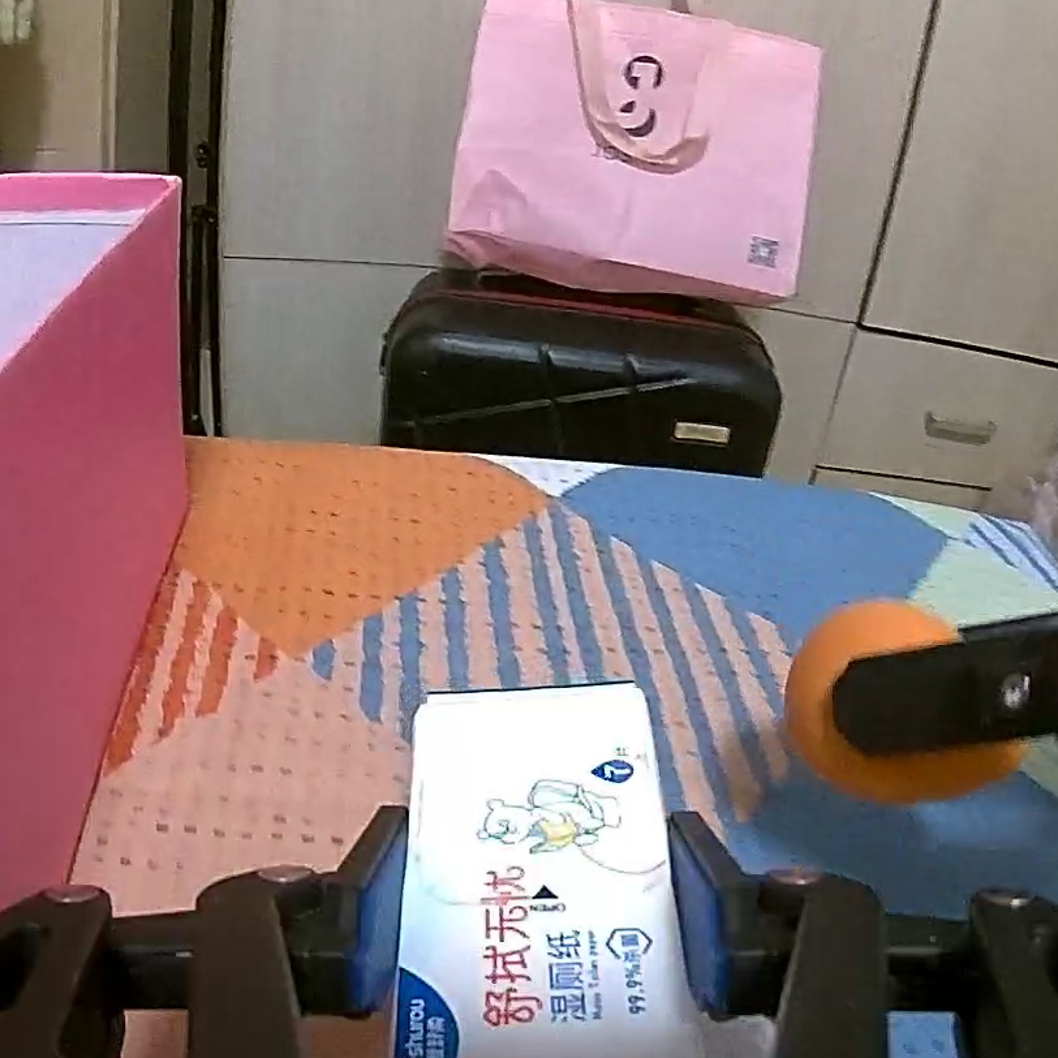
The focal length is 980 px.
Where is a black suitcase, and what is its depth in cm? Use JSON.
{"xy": [494, 362], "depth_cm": 79.7}
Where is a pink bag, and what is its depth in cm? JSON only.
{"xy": [632, 150], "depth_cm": 77.5}
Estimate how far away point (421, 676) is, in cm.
25.5
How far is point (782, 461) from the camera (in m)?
1.12
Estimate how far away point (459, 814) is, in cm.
14.6
